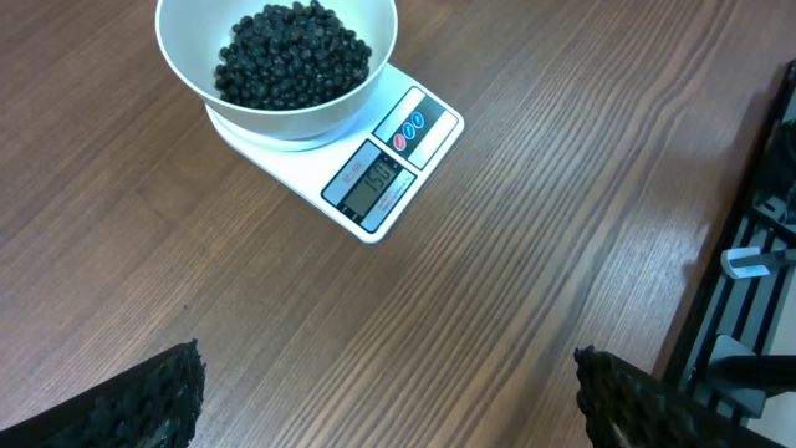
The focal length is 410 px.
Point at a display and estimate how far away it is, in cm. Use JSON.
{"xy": [379, 176], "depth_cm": 34.4}
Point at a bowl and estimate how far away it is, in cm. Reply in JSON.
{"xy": [194, 23], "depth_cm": 30.7}
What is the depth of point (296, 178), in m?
0.33
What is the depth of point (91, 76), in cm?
36.4
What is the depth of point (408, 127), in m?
0.36
